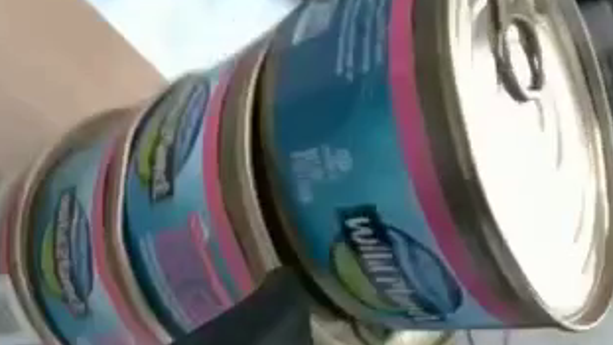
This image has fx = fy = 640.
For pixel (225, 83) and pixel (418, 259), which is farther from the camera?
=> Pixel (225, 83) sits farther back.
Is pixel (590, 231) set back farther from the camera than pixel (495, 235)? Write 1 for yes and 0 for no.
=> 1
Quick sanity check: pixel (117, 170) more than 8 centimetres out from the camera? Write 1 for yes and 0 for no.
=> 1
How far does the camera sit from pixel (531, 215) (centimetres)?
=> Roughly 10 centimetres from the viewpoint.
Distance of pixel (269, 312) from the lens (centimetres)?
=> 9 centimetres or so.
